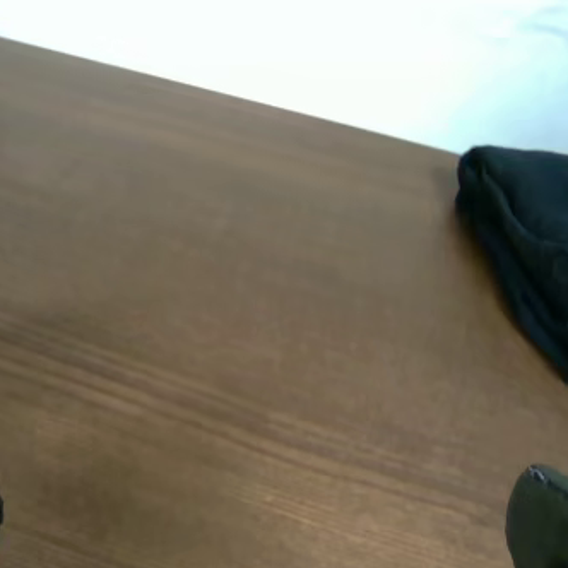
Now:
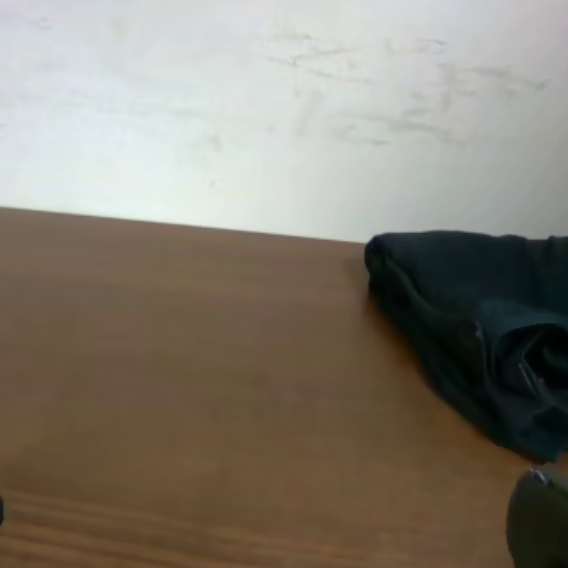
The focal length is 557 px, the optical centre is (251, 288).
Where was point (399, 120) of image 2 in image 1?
[529, 18]
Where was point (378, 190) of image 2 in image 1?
[486, 97]
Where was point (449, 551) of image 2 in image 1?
[500, 475]
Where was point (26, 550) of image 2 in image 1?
[92, 397]
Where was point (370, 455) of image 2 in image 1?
[434, 370]
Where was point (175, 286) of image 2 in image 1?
[254, 167]
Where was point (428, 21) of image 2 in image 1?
out of view
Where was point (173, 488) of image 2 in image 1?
[236, 367]
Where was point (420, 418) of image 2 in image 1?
[490, 342]
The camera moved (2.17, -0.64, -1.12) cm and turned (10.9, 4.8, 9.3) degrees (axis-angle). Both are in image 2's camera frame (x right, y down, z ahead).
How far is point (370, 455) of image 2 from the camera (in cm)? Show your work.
Same point in image 1: (434, 370)
Lens distortion: small
Without the rotation = (434, 370) rotated by (-10.9, -4.8, -9.3) degrees = (410, 451)
Disparity in x = 410 − 370 = 40 px
Pixels from centre = 410 − 251 = 159 px
Depth = (focal length × move right − pixels from centre × move ahead) / disparity = (557 × 2.17 − 159 × (-1.12)) / 40 = (1208.69 − (-178.08)) / 40 = 1386.77 / 40 = 34.7 cm
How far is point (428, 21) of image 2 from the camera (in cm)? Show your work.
Same point in image 1: out of view, so can't triangulate
Depth ≈ 51.5 cm
